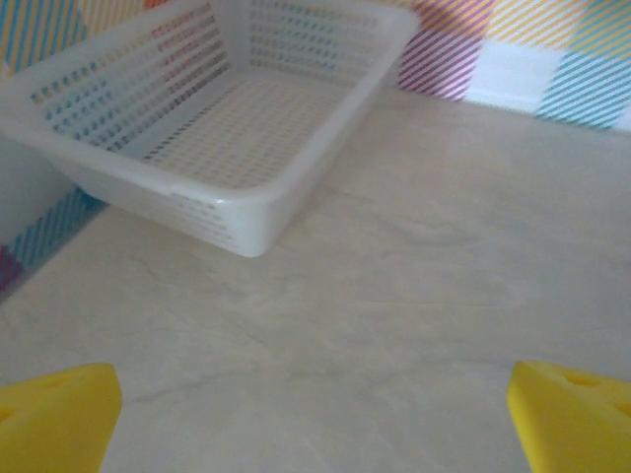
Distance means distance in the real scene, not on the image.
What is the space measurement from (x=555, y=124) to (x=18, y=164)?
1.851 feet

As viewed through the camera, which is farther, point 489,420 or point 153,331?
point 153,331

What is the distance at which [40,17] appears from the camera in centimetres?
31.5

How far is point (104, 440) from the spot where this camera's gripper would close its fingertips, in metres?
0.050

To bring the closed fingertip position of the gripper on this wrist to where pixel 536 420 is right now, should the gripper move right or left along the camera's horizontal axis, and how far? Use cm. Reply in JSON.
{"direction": "right", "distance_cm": 4.9}

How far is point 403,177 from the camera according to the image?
15.31 inches

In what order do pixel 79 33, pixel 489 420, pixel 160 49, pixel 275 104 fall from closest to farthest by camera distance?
pixel 489 420, pixel 79 33, pixel 160 49, pixel 275 104

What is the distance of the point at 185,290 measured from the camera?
0.971ft

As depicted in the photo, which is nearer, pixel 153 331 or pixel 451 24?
pixel 153 331

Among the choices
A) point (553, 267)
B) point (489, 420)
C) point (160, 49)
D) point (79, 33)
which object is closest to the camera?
point (489, 420)

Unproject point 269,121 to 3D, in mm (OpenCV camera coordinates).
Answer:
(-46, -133, 442)

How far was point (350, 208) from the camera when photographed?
0.359 m

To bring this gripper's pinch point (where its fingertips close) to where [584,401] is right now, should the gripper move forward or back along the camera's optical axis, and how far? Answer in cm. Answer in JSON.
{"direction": "back", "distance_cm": 2.3}

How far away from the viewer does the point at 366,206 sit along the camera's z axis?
1.185 ft

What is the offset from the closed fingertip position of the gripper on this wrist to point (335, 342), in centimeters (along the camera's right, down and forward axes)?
(1.7, 3.8, 17.6)

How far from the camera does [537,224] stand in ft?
1.143

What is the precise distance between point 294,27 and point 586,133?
0.368m

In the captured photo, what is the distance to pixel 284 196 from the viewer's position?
8.51 inches

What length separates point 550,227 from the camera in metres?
0.347

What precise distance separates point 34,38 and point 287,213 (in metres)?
0.253

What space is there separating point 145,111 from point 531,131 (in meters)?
0.436

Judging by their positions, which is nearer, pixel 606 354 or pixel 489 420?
pixel 489 420

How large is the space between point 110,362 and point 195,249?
0.106 metres

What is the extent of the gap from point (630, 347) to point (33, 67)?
1.643 ft

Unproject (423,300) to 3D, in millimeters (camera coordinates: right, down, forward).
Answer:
(86, 47, 294)

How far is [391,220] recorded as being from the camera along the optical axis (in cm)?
35.0

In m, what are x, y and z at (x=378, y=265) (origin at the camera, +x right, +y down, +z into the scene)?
(0.055, 0.023, 0.315)
